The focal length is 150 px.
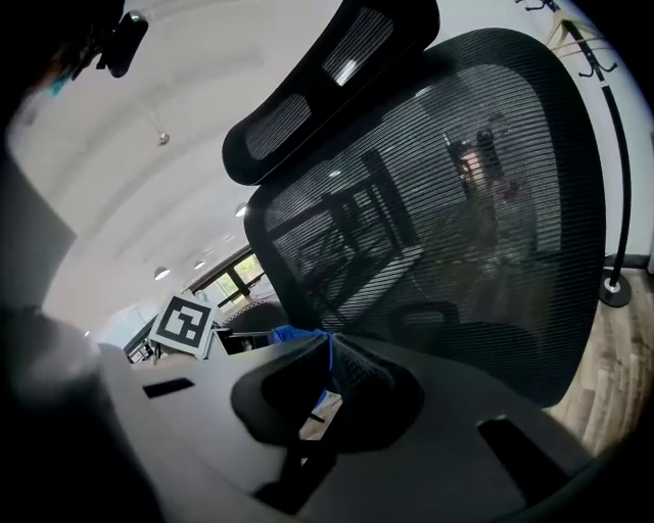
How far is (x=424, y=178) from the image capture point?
13.8cm

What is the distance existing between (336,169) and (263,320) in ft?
1.297

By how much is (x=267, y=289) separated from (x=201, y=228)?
5928mm

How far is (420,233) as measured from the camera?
0.159 m

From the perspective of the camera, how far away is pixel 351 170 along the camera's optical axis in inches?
6.78

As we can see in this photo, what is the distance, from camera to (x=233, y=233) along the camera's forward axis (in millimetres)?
5925

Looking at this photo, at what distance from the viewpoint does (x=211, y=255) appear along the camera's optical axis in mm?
5728

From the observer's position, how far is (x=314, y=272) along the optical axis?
25.8 centimetres

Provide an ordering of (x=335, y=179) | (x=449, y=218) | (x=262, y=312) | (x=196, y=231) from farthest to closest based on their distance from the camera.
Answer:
(x=196, y=231), (x=262, y=312), (x=335, y=179), (x=449, y=218)

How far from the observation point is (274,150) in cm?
20.1

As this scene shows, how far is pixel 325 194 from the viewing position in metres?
0.202

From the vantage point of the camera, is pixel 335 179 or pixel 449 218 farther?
pixel 335 179

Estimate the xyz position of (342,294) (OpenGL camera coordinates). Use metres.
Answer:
(0.018, -0.055, -0.243)

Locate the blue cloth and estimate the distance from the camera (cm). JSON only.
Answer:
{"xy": [294, 334], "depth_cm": 23.1}

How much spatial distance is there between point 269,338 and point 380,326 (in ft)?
0.546

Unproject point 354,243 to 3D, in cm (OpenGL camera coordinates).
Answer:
(3.0, 2.2, -20.7)

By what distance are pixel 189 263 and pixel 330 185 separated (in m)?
7.857

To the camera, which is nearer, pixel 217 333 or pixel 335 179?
pixel 217 333
